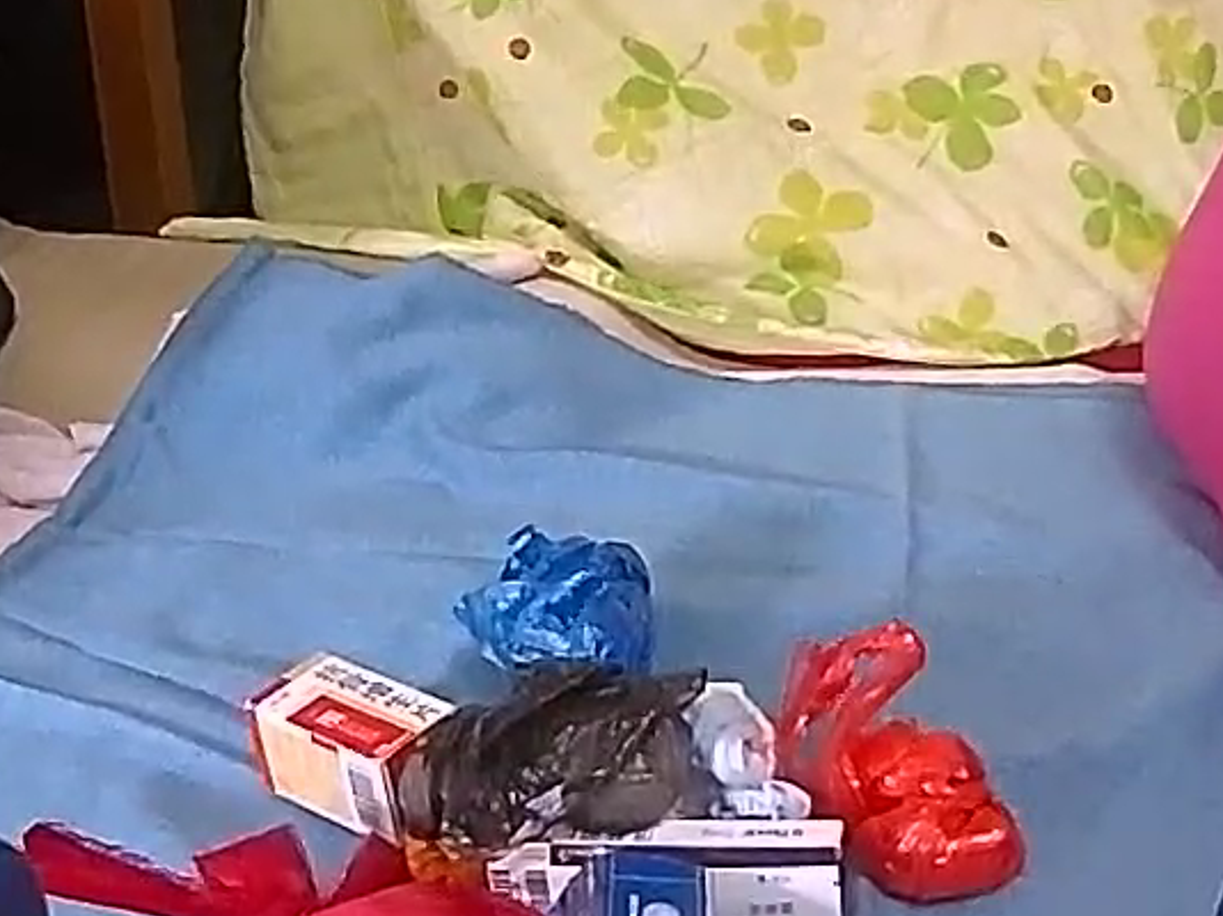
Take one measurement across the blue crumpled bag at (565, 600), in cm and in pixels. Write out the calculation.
True size ≈ 9.0 cm
Opposite edges: (454, 608), (652, 595)
Size in pixels = sqrt((652 - 454)^2 + (608 - 595)^2) = 198 px
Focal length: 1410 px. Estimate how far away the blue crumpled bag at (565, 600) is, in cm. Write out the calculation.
Depth = focal length * true size / size in pixels = 1410 * 9.0 / 198 = 64.1 cm
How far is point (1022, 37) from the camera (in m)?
1.122
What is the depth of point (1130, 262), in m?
1.066
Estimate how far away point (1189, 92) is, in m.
1.059
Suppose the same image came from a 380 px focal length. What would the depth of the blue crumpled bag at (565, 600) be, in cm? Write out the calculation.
Depth = focal length * true size / size in pixels = 380 * 9.0 / 198 = 17.3 cm
